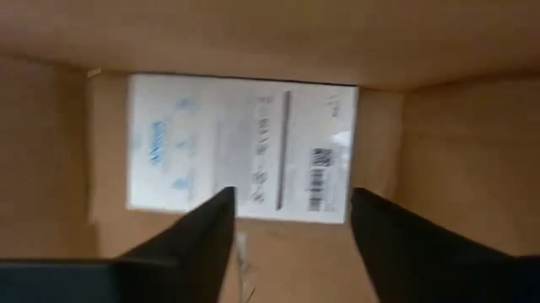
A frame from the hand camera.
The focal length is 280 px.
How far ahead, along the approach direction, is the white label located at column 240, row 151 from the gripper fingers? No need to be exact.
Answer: 3 in
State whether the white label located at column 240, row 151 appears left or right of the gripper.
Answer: left
